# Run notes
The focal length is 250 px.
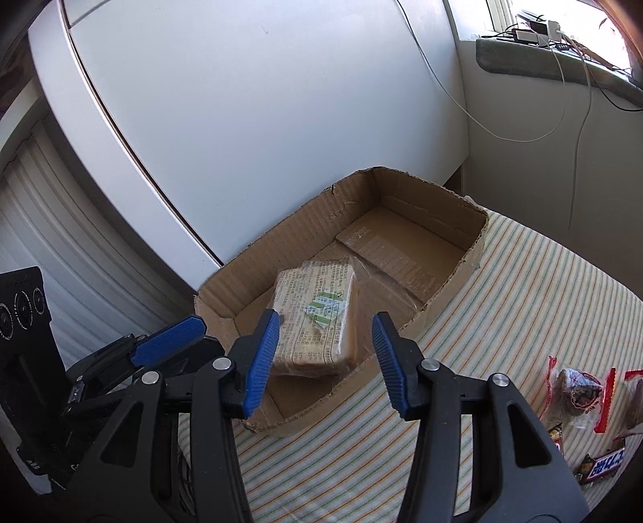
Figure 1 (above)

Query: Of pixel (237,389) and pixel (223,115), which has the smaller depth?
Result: pixel (237,389)
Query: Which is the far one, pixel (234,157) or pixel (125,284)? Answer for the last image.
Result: pixel (125,284)
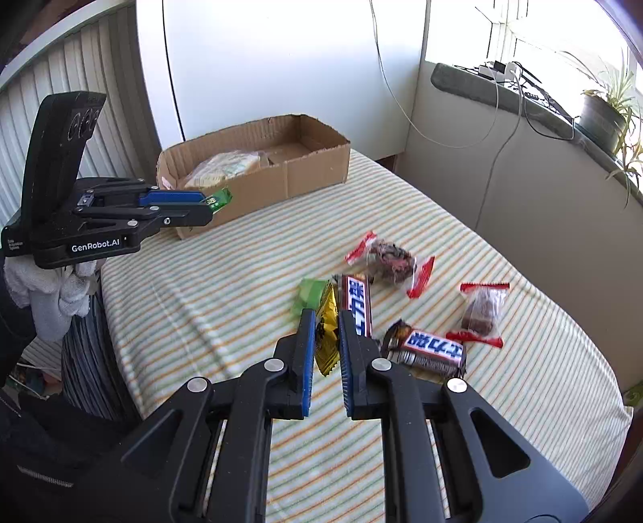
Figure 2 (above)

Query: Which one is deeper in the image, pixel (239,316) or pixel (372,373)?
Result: pixel (239,316)
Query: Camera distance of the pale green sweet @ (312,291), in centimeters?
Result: approx. 22 cm
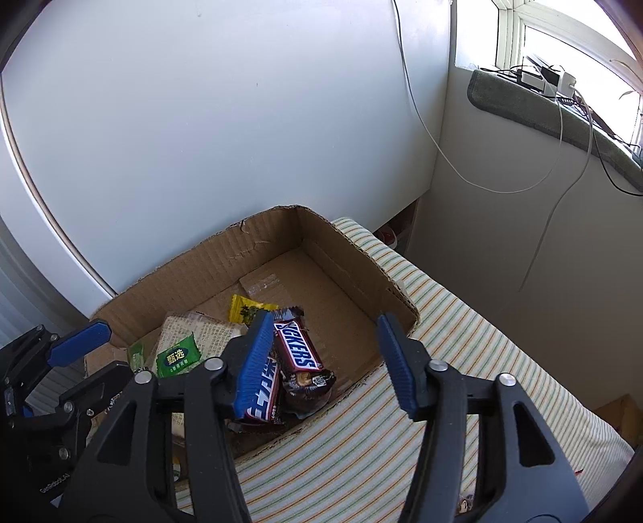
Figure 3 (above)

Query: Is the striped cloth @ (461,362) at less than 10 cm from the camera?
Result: no
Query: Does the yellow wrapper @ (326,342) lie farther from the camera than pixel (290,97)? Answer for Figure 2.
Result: no
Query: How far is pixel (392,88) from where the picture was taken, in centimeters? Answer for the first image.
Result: approx. 30 cm
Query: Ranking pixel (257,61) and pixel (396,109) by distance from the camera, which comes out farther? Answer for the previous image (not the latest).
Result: pixel (396,109)
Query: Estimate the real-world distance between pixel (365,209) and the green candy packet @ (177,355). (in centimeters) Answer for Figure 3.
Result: approx. 35 cm
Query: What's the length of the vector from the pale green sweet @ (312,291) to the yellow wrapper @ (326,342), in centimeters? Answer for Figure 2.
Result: approx. 11 cm
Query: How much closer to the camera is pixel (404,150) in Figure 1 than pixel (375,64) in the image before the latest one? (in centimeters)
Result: 7 cm
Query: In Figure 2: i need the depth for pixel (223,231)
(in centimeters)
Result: approx. 28 cm
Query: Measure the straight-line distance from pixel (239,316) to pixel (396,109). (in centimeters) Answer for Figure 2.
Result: approx. 64 cm
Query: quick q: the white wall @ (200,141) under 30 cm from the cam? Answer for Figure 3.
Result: yes
